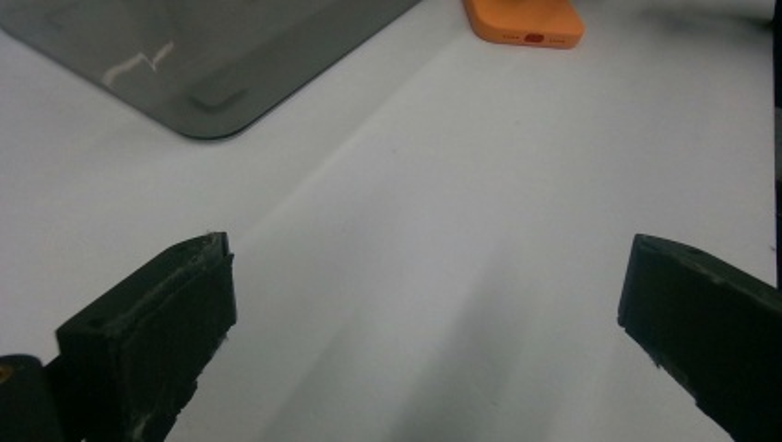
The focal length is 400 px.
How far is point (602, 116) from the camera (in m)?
0.229
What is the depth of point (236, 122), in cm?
18.8
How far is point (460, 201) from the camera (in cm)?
18.1
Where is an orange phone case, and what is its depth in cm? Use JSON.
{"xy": [511, 23], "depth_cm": 25.8}
